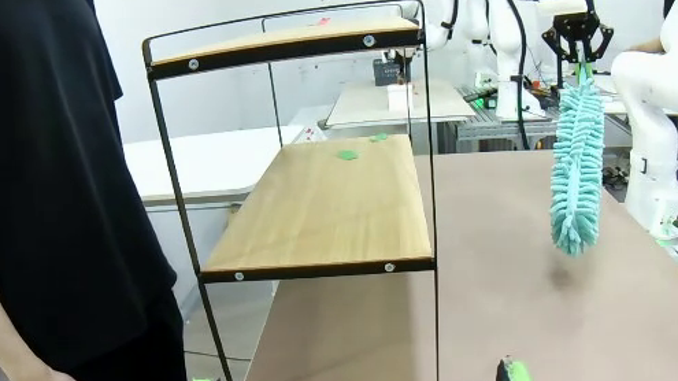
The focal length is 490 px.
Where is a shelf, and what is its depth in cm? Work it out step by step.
Pixel: (321, 206)
Edge pixels: (234, 214), (421, 197)
Apparent span = √((421 - 234)² + (214 - 197)²) = 188 px
Actual span ≈ 19.8 cm
Depth = focal length × actual span / apparent span = 490 × 19.8 / 188 = 51.6 cm
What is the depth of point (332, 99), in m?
3.43
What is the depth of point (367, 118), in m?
1.93
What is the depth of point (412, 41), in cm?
31.5
